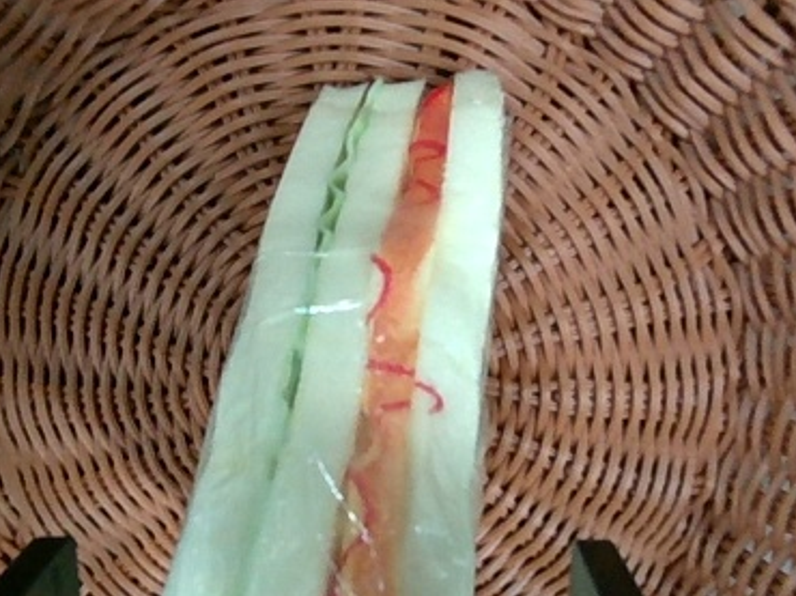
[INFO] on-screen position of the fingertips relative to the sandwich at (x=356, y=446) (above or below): below
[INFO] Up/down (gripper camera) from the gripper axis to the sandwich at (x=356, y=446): up
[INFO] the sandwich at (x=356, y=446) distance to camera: 5.7 inches
